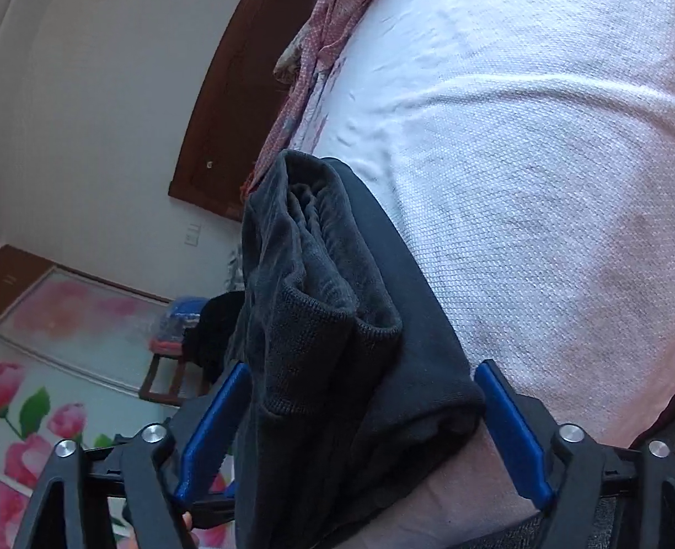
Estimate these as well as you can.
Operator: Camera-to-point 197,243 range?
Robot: about 2.16 m
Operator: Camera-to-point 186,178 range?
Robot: about 1.95 m
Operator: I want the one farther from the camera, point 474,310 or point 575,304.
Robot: point 474,310
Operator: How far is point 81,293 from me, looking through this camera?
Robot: about 1.92 m
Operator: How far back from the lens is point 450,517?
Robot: about 0.12 m
